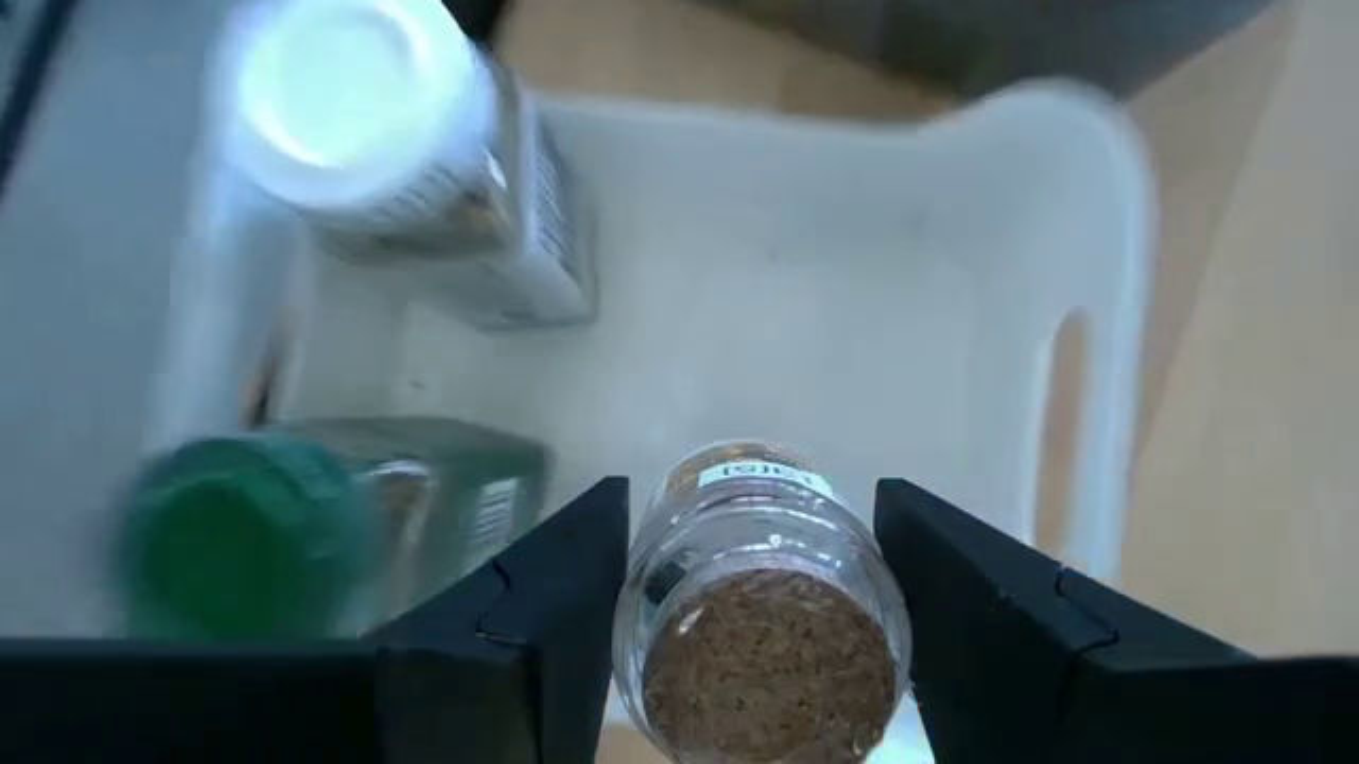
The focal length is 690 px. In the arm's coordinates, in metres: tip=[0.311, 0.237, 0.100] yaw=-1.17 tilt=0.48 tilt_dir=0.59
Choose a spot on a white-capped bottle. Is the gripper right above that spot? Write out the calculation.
White-capped bottle: pixel (383, 128)
Where the gripper would land: (749, 508)
Offset right in the picture ≈ -0.059 m
Offset up in the picture ≈ 0.062 m
Picture right, in the arm's axes = (cos(yaw), sin(yaw)) = (cos(-1.17), sin(-1.17)) = (0.390, -0.921)
Picture up, in the arm's axes = (-sin(yaw), cos(yaw)) = (0.921, 0.390)
Move = offset right × picture right + offset up × picture up = -0.059 × (0.390, -0.921) + 0.062 × (0.921, 0.390) = (0.034, 0.079) m
New position = tip + move = (0.311, 0.237) + (0.034, 0.079) = (0.345, 0.316) m
Distance to move = √(0.034² + 0.079²) = 0.086 m
Lined up (within 0.02 m)? 0.086 ≥ 0.02, so no
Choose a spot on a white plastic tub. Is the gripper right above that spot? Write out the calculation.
White plastic tub: pixel (1020, 276)
Where the gripper would land: (749, 508)
Offset right in the picture ≈ 0.083 m
Offset up in the picture ≈ 0.066 m
Picture right, in the arm's axes = (cos(yaw), sin(yaw)) = (cos(-1.17), sin(-1.17)) = (0.390, -0.921)
Picture up, in the arm's axes = (-sin(yaw), cos(yaw)) = (0.921, 0.390)
Move = offset right × picture right + offset up × picture up = 0.083 × (0.390, -0.921) + 0.066 × (0.921, 0.390) = (0.093, -0.051) m
New position = tip + move = (0.311, 0.237) + (0.093, -0.051) = (0.404, 0.186) m
Distance to move = √(0.093² + (-0.051)²) = 0.106 m
Lined up (within 0.02 m)? 0.106 ≥ 0.02, so no
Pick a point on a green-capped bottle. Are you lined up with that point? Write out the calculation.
Green-capped bottle: pixel (277, 529)
Where the gripper would land: (749, 508)
Offset right in the picture ≈ -0.075 m
Offset up in the picture ≈ -0.003 m
Picture right, in the arm's axes = (cos(yaw), sin(yaw)) = (cos(-1.17), sin(-1.17)) = (0.390, -0.921)
Picture up, in the arm's axes = (-sin(yaw), cos(yaw)) = (0.921, 0.390)
Move = offset right × picture right + offset up × picture up = -0.075 × (0.390, -0.921) + (-0.003) × (0.921, 0.390) = (-0.032, 0.068) m
New position = tip + move = (0.311, 0.237) + (-0.032, 0.068) = (0.279, 0.305) m
Distance to move = √((-0.032)² + 0.068²) = 0.075 m
Lined up (within 0.02 m)? 0.075 ≥ 0.02, so no
